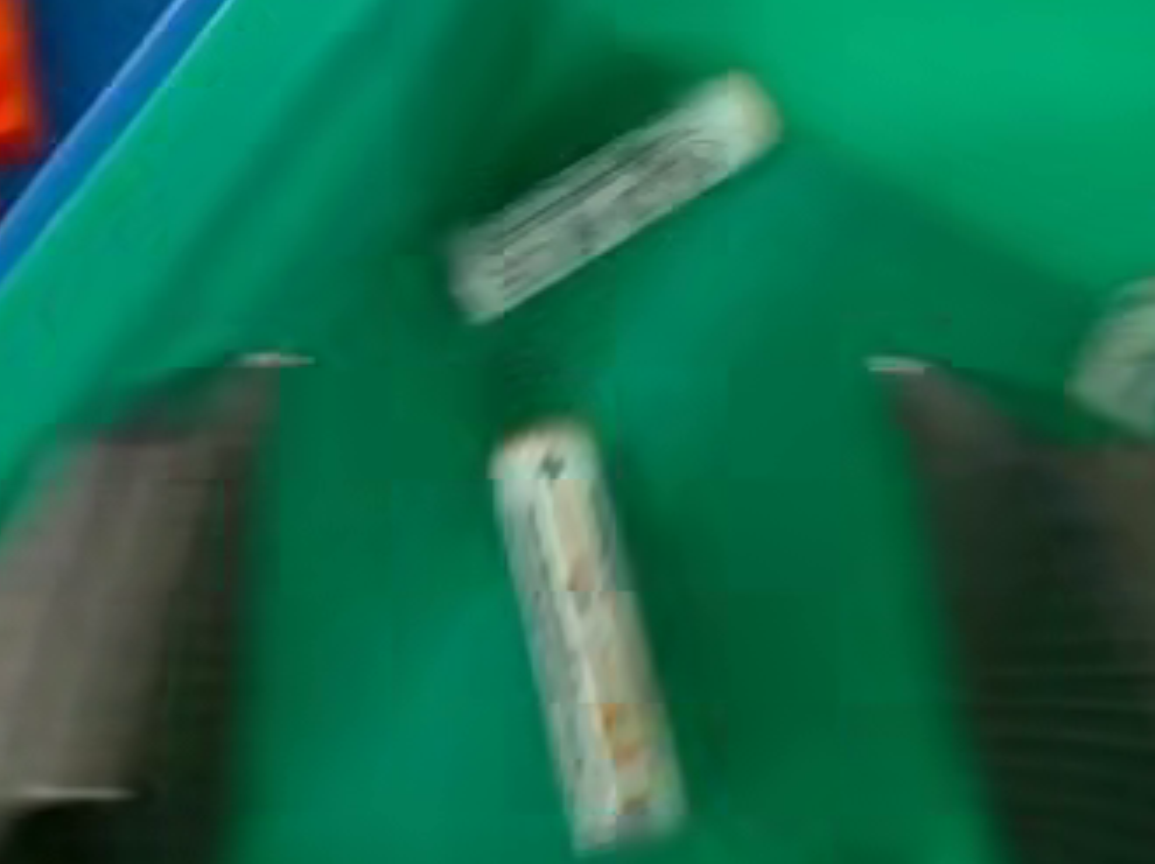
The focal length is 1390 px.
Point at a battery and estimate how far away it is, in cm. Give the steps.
Location: (621, 792)
Opposite edges: (537, 429), (634, 837)
Apparent size = √((634 − 537)² + (837 − 429)²) = 419 px
True size ≈ 5.4 cm
Distance = focal length × true size ÷ apparent size = 1390 × 5.4 ÷ 419 = 17.9 cm
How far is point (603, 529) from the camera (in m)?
0.188
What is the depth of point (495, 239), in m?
0.200
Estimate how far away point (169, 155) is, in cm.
11.7
